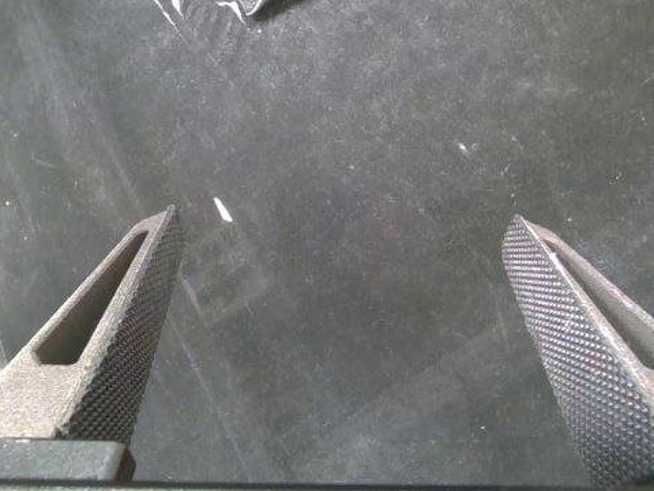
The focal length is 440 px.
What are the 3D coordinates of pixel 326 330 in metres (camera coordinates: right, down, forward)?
(-0.001, 0.045, 0.233)

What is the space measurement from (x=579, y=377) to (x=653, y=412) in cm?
2.1

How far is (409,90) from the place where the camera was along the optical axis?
240 mm

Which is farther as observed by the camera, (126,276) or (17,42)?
(17,42)

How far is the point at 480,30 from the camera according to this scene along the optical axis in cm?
23.4

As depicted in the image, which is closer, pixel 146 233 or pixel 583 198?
pixel 146 233

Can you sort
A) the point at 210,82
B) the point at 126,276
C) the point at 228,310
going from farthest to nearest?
the point at 210,82
the point at 228,310
the point at 126,276

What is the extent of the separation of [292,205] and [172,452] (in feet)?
0.510

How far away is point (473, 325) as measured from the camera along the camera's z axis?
0.214 metres

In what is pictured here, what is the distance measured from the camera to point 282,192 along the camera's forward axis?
0.251 metres

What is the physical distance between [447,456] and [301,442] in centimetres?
7.2

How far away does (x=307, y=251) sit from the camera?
9.54 inches

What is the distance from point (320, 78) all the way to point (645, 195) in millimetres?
172

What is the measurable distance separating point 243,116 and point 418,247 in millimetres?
130

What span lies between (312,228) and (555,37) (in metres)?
0.154

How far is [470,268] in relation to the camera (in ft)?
0.716

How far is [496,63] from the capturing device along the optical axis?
229 mm

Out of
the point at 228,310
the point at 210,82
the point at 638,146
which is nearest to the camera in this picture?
the point at 638,146

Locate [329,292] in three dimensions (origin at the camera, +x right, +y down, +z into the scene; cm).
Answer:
(0.1, 2.5, 23.6)

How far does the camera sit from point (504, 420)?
0.204m

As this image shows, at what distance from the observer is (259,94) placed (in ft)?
0.866

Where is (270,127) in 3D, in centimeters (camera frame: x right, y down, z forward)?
(-3.3, -6.9, 25.9)

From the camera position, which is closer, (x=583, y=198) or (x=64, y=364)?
(x=64, y=364)
